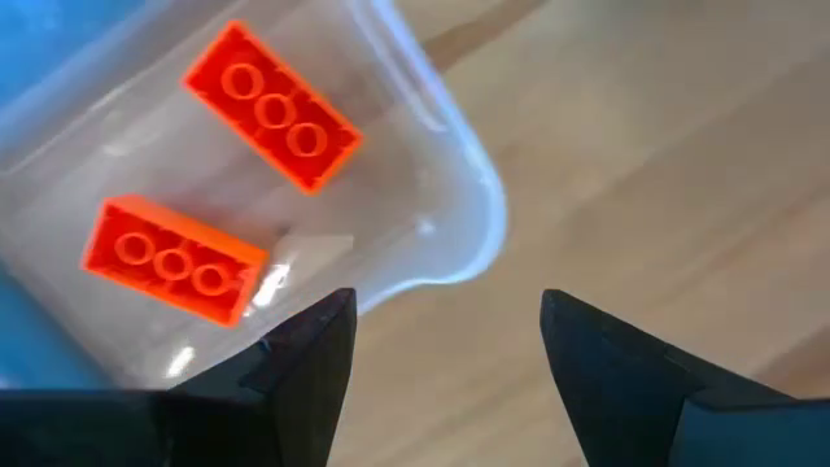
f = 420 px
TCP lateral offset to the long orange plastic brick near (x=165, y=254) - 114 mm to the left
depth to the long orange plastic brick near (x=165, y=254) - 171 mm
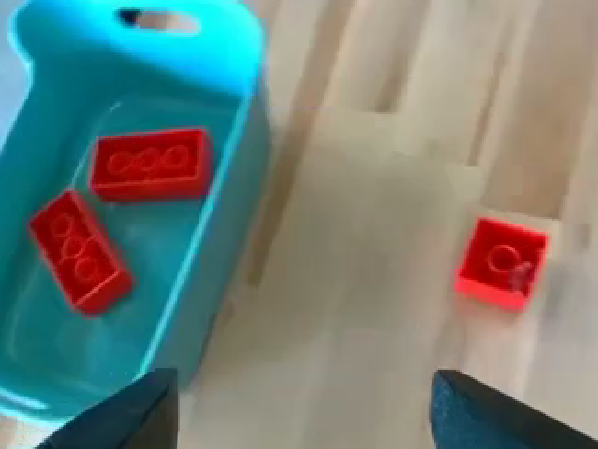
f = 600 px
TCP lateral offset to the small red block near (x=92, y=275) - 98 mm to the left
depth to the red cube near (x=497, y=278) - 259 mm
